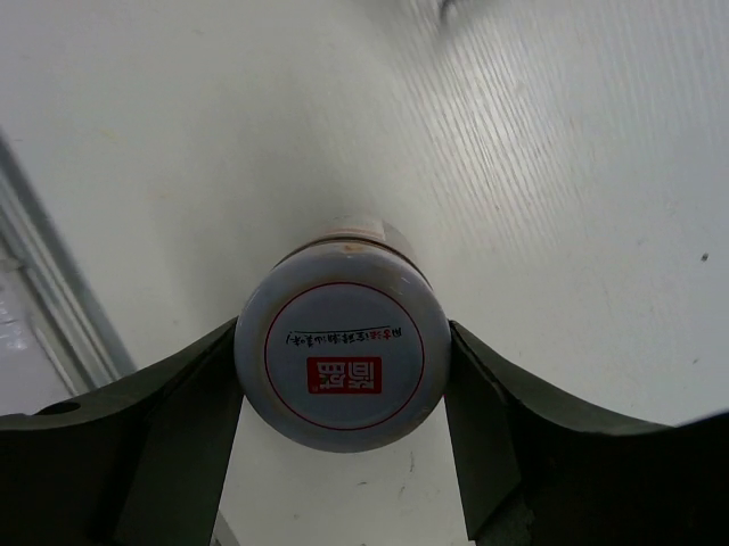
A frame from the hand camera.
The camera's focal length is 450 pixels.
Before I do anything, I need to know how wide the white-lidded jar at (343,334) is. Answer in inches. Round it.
2 inches

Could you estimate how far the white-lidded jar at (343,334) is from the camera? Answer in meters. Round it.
0.12 meters

